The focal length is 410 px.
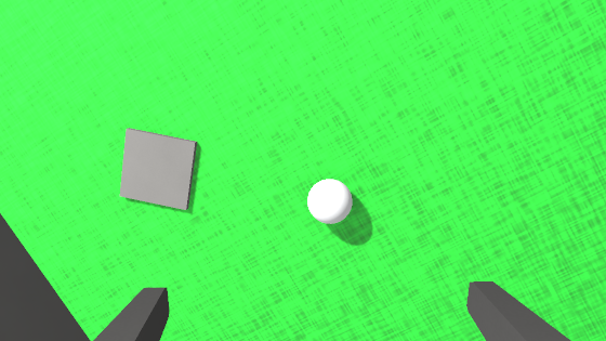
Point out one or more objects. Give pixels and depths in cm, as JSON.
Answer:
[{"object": "ball", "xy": [329, 201], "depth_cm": 23.5}, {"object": "tile", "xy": [157, 168], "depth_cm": 26.3}]

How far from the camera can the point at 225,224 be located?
0.891 ft

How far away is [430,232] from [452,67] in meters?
0.101

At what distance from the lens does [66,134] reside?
267 mm

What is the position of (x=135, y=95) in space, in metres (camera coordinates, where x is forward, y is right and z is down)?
(0.258, -0.106, -0.047)

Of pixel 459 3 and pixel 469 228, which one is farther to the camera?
pixel 469 228

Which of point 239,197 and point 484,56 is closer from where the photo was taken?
point 484,56

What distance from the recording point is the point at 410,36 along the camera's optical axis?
23.7 centimetres

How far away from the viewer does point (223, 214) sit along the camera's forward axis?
270 millimetres

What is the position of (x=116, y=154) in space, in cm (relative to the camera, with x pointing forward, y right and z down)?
(26.7, -12.2, -1.1)

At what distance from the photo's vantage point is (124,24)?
24.9 cm

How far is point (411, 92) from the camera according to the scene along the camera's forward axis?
24.4 cm

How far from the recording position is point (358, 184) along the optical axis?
258 mm

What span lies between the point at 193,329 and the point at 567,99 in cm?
28.0

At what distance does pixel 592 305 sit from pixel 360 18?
0.229 meters

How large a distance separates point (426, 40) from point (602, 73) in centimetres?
9.9

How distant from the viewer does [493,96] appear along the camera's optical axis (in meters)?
0.241
